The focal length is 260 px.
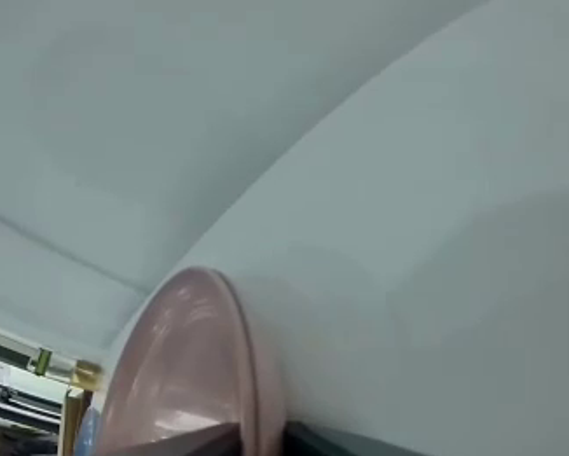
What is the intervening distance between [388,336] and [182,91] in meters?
0.39

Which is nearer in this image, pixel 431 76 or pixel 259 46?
pixel 431 76

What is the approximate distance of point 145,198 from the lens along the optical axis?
0.42m

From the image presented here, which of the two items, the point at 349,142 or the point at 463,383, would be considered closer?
the point at 463,383

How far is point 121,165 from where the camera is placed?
0.38 meters

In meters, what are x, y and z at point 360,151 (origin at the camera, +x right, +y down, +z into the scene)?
(0.059, -0.061, 0.206)

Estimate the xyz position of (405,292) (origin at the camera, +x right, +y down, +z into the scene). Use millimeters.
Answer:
(57, 28, 114)

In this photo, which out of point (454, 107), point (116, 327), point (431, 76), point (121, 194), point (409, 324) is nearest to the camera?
point (409, 324)

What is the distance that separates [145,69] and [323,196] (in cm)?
30.8

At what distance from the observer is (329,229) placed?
0.18m

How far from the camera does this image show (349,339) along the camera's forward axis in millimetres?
121

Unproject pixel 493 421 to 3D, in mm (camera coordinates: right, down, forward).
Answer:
(71, 59, 58)

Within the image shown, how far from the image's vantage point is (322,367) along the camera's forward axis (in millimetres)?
122

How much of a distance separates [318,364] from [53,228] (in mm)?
538

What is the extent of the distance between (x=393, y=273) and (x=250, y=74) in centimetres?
34.0

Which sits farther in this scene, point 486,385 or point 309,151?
point 309,151

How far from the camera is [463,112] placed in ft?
0.49

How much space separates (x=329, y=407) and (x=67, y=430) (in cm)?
94.7

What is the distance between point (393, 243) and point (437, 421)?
0.289 ft

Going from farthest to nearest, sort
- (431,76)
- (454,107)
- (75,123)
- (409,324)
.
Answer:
1. (75,123)
2. (431,76)
3. (454,107)
4. (409,324)

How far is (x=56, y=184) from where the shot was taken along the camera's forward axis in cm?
36.7

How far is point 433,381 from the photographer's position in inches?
3.23

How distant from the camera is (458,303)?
93mm
